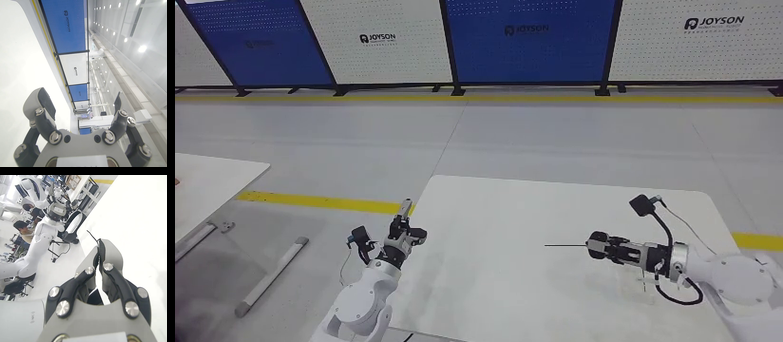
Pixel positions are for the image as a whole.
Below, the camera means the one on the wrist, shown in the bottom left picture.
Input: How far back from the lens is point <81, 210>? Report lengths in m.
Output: 2.26
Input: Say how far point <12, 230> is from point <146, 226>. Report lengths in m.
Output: 5.77
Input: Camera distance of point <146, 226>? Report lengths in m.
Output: 0.26
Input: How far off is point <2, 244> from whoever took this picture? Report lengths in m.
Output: 4.69
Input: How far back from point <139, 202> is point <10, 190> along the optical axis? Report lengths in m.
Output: 4.18
